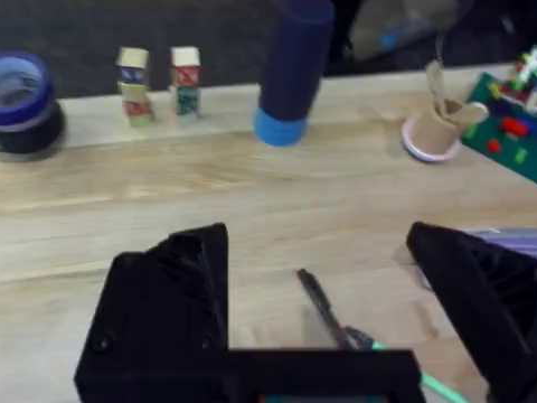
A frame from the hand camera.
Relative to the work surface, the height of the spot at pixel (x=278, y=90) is 101 mm.
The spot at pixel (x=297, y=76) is 128 mm above the work surface.
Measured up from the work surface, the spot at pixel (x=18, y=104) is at 97 mm.
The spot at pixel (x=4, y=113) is 97 mm above the work surface.
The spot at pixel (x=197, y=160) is 0 mm above the work surface.
